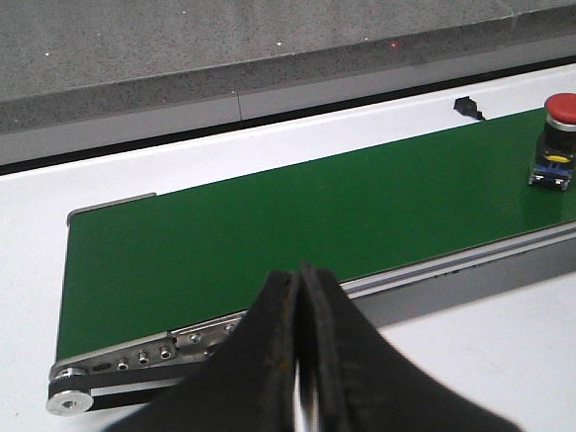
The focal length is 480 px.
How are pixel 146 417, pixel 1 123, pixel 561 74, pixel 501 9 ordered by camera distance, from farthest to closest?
1. pixel 561 74
2. pixel 501 9
3. pixel 1 123
4. pixel 146 417

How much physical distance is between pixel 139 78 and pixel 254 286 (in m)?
0.321

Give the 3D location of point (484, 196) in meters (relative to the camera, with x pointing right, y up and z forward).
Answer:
(0.168, 0.017, 0.413)

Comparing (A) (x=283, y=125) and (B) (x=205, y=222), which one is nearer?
(B) (x=205, y=222)

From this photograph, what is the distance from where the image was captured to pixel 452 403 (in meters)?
0.066

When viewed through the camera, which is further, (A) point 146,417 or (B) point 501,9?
(B) point 501,9

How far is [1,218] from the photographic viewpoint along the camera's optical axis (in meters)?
0.545

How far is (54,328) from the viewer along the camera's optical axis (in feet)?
1.430

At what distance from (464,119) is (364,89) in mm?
137

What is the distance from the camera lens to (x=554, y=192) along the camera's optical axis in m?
0.410

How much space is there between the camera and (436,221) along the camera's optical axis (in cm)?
39.8

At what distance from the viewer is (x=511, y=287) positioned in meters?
0.426

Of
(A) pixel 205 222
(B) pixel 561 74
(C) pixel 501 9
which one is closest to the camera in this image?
(A) pixel 205 222

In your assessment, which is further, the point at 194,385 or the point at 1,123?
the point at 1,123

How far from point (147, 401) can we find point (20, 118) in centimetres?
38.5

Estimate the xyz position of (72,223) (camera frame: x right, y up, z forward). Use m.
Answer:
(-0.188, -0.007, 0.429)

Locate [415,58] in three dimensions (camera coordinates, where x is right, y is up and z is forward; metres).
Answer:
(0.166, 0.205, 0.622)

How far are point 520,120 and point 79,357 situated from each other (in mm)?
446

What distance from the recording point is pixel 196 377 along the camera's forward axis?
0.239ft

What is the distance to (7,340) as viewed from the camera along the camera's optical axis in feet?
1.413

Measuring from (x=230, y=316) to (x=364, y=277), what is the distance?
0.336ft

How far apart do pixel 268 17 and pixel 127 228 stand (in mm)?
387

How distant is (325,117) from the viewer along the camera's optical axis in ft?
2.112
